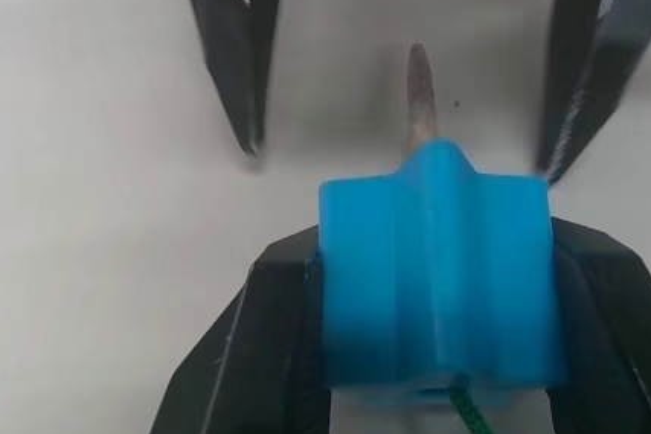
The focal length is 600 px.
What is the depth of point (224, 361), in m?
0.062
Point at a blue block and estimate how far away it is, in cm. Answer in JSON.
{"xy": [439, 293], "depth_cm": 6.9}
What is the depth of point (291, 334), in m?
0.065
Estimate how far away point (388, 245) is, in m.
0.078
